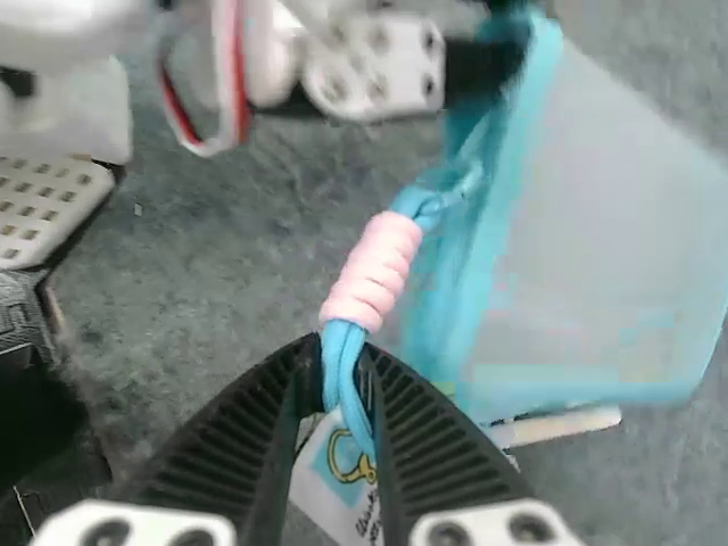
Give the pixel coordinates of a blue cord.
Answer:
(341,369)

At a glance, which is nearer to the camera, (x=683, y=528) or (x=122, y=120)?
(x=122, y=120)

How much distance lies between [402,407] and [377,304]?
0.029 meters

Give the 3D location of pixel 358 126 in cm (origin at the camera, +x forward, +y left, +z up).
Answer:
(25.4, 0.8, 7.3)

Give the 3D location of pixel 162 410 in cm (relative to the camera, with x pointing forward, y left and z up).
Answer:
(24.0, 9.9, -6.4)

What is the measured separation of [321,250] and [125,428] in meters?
0.122

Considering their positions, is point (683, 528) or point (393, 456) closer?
point (393, 456)

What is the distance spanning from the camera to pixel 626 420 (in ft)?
0.922

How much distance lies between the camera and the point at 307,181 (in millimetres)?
250

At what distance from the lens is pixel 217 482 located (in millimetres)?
84

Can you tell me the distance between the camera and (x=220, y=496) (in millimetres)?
82

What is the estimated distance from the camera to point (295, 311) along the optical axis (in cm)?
25.0

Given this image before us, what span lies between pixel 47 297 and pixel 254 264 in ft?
0.301

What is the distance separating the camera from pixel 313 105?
0.348ft

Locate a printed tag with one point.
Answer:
[330, 454]

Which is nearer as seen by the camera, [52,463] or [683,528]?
[52,463]

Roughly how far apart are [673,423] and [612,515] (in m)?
0.061

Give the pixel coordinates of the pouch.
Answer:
(602, 228)

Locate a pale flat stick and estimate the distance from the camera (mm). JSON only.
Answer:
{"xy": [563, 422], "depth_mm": 269}

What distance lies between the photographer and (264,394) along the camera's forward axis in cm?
10.8

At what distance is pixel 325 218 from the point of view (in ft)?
0.827

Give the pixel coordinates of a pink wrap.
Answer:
(366, 274)
